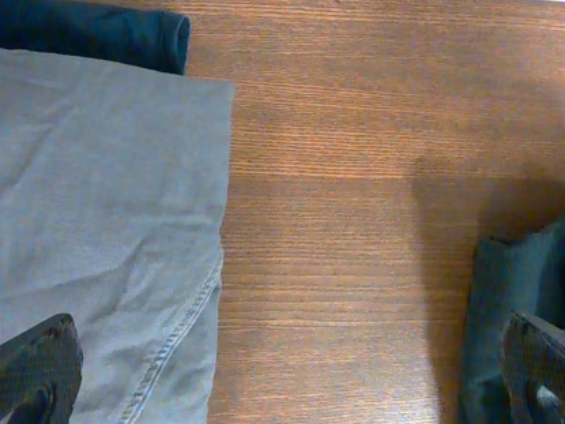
What planar move lines the claw up with the dark cloth at column 10, row 21, no forward motion? Use a full sentence.
Along its own axes, the gripper should go toward the dark cloth at column 10, row 21 by 7.1 inches to the left and 1.6 inches up.
Moving forward 20 inches along where it's aimed, does the hand stay short of the dark cloth at column 10, row 21?
nope
